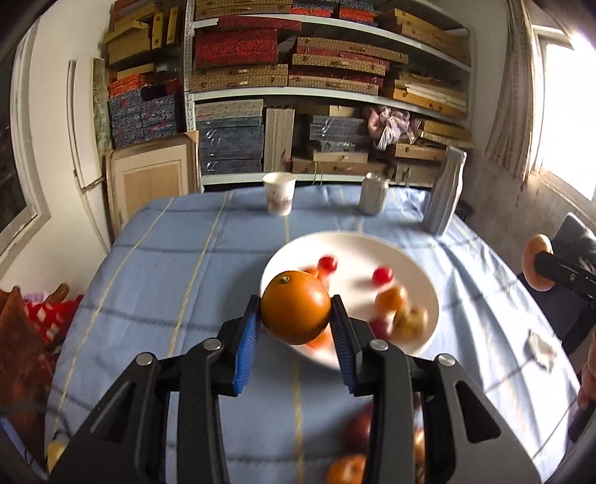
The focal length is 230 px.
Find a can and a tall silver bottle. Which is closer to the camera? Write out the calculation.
Can: at (373, 193), depth ≈ 50.3 cm
Tall silver bottle: at (443, 190), depth ≈ 42.6 cm
Depths: 42.6 < 50.3
Closer to the camera: tall silver bottle
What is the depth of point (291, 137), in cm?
124.7
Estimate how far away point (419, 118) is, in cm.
115.4
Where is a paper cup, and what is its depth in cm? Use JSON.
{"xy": [279, 193], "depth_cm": 48.0}
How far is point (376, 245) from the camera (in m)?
0.39
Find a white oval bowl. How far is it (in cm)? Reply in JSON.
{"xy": [357, 238], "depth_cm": 39.7}
